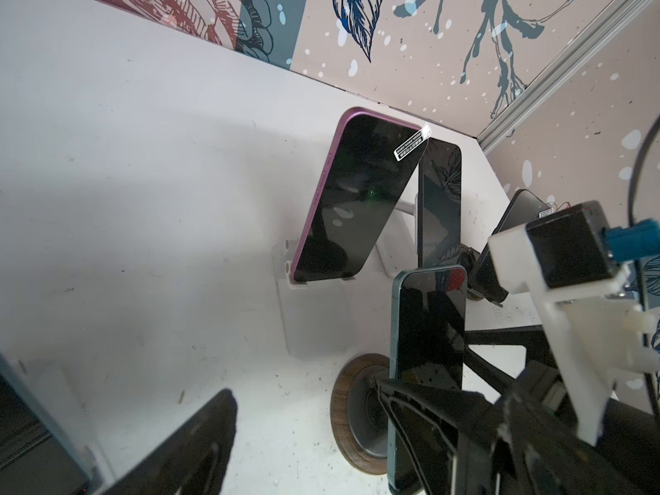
Query: Ignoring the half of the frame that the black phone at column 526, row 208 is missing from, which half remains to look at, right or left?
Result: right
Query: Should someone who says the black phone at column 526, row 208 appears right of the gripper in the wrist camera view be corrected?
Result: no
